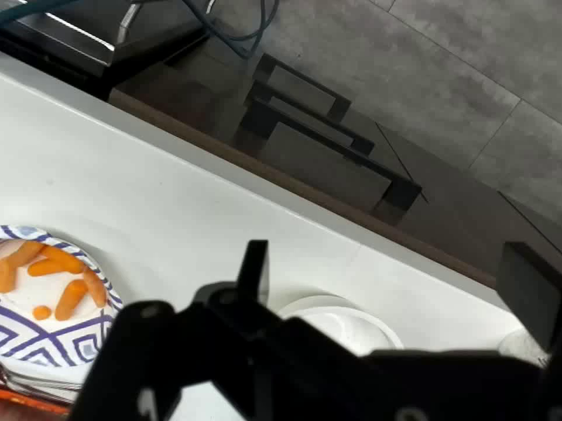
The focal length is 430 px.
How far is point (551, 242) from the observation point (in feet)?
3.233

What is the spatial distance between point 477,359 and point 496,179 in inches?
54.65

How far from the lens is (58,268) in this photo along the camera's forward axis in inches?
15.42

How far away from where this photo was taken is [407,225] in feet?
1.518

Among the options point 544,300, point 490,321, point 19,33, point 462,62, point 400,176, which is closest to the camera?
point 544,300

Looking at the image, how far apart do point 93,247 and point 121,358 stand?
1.079 ft

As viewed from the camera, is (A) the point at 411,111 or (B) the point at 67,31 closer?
(B) the point at 67,31

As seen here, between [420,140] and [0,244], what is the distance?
1122 mm

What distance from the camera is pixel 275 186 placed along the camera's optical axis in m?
0.397

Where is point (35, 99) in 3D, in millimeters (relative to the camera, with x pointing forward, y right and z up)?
(332, -183, 84)

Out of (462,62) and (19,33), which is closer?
(19,33)

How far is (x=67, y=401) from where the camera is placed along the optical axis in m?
0.473

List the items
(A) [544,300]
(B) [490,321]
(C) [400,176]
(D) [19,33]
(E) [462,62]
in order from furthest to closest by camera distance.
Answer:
(E) [462,62] > (C) [400,176] > (B) [490,321] > (D) [19,33] > (A) [544,300]

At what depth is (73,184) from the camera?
365 mm

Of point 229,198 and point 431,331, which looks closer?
point 229,198

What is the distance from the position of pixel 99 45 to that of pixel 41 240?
0.555 feet

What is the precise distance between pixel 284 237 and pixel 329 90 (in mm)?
663

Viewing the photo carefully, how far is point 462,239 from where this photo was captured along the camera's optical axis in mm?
558

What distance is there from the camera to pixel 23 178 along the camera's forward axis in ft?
1.191

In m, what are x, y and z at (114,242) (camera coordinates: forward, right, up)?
(0.391, -0.148, -0.029)

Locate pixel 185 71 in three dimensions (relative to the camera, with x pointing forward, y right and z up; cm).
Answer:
(56.1, -12.2, 17.9)

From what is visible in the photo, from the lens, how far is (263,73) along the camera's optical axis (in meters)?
0.935

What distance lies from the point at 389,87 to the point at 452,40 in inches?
7.85
